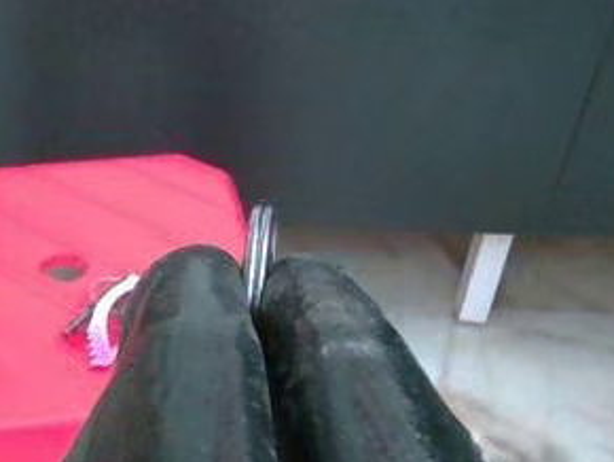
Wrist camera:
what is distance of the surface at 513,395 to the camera 113.5 cm
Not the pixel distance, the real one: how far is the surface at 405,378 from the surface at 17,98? 88.2 cm
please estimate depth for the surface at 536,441 107.6 cm
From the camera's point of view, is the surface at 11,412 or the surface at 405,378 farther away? the surface at 11,412
